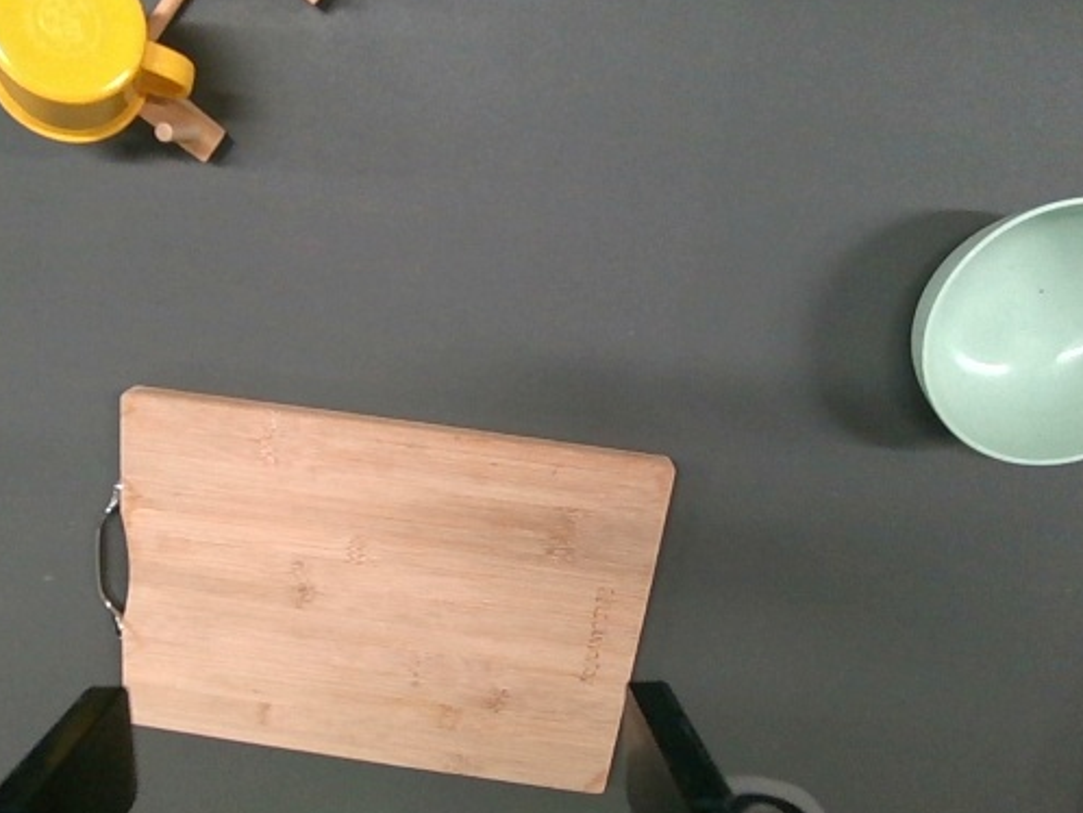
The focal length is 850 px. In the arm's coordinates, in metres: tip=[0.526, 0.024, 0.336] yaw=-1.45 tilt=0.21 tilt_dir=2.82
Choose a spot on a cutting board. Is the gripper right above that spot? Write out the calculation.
Cutting board: pixel (372, 590)
Where the gripper would land: (468, 366)
Gap right in the image ~ -0.061 m
Gap up in the image ~ -0.141 m
Image right, in the arm's axes = (cos(yaw), sin(yaw)) = (cos(-1.45), sin(-1.45)) = (0.121, -0.993)
Image up, in the arm's axes = (-sin(yaw), cos(yaw)) = (0.993, 0.121)
Move = gap right * image right + gap up * image up = -0.061 * (0.121, -0.993) + (-0.141) * (0.993, 0.121) = (-0.147, 0.044) m
New position = tip + move = (0.526, 0.024) + (-0.147, 0.044) = (0.379, 0.068) m
Length of the move = sqrt((-0.147)**2 + 0.044**2) = 0.153 m
Lined up (within 0.02 m)? 0.153 >= 0.02, so no
